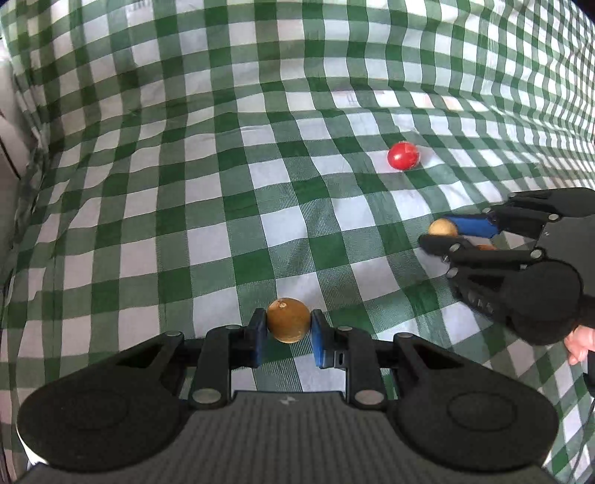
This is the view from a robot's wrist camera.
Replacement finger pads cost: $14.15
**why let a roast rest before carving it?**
Resting helps the meat hold on to its juices when it's cut.

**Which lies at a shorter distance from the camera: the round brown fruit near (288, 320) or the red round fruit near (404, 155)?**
The round brown fruit

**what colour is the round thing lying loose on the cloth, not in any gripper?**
Red

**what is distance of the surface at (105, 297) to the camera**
Approximately 177 millimeters

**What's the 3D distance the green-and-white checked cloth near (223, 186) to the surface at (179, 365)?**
Approximately 181 millimeters

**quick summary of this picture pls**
Two black grippers each hold a small brownish round item over a green-and-white checked cloth, with a shiny red one lying nearby and part of a hand at the right edge.

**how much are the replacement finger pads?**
The replacement finger pads cost $14.15.

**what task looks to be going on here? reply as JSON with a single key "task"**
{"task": "picking up small round items with two grippers"}

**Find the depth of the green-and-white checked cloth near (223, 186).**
Approximately 235 millimeters

